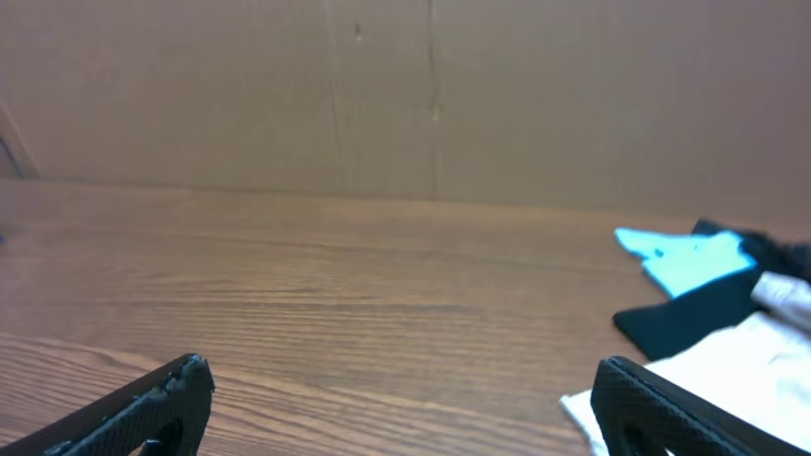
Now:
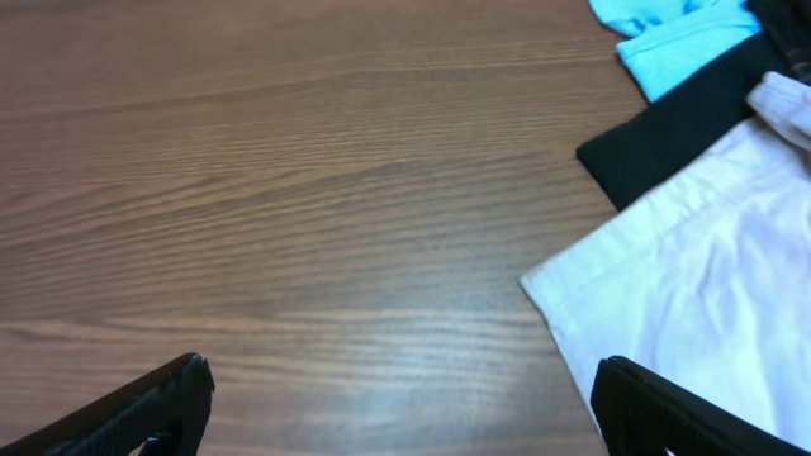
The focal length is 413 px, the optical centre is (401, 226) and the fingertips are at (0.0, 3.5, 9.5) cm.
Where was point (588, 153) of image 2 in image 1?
[623, 320]
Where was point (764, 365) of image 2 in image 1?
out of view
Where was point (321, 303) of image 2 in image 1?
[371, 386]
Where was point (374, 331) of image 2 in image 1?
[416, 417]
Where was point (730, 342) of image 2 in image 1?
out of view
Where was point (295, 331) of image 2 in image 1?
[342, 403]
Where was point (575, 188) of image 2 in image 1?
[612, 345]
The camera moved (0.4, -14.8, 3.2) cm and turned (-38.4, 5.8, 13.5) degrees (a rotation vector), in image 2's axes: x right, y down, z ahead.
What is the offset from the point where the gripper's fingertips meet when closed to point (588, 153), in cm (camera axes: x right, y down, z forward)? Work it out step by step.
Same point in image 1: (623, 320)
Lens distortion: small
Without the rotation = (623, 320) rotated by (38.4, -5.8, -13.5) degrees = (576, -24)
Parallax in y = -24 − 153 = -177 px
Pixels from centre = -24 − 226 = -250 px
Depth = (focal length × move down − pixels from centre × move ahead) ÷ parallax = (413 × (-14.8) − (-250) × 3.2) ÷ (-177) = (-6112.4 − (-800)) ÷ (-177) = -5312.4 ÷ (-177) = 30.0 cm
Right of the camera = (x − centre x) × depth ÷ focal length = (588 − 401) × 30.0 ÷ 413 = 13.6 cm
Down from the camera = (y − centre y) × depth ÷ focal length = (153 − 226) × 30.0 ÷ 413 = -5.3 cm
Offset = (right, down, depth) − fingertips = (13.6, -5.3, 30.0) − (0.0, 3.5, 9.5) = (13.6, -8.8, 20.5) cm
Is that point where the fingertips would close? no
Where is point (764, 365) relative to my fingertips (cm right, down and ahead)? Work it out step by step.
Same point in image 1: out of view, so can't triangulate
Estimated depth ≈ 23.8 cm
Right of the camera ≈ 21.2 cm
Down from the camera ≈ 8.1 cm
Offset = (right, down, depth) − fingertips = (21.2, 8.1, 23.8) − (0.0, 3.5, 9.5) = (21.2, 4.6, 14.3) cm
Is that point where the fingertips would close? no
